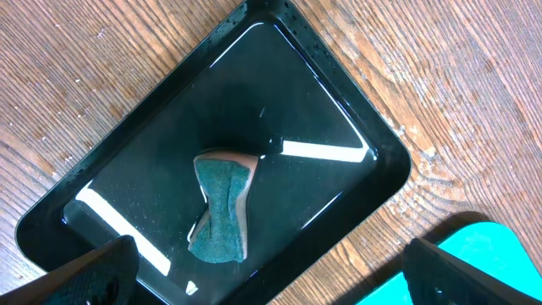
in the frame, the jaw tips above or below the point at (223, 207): Below.
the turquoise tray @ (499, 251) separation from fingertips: 12.7 inches.
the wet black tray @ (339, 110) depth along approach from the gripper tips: 6.5 inches.
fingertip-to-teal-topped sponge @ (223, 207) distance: 5.2 inches.
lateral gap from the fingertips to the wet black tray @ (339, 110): Right: 2.4 inches.
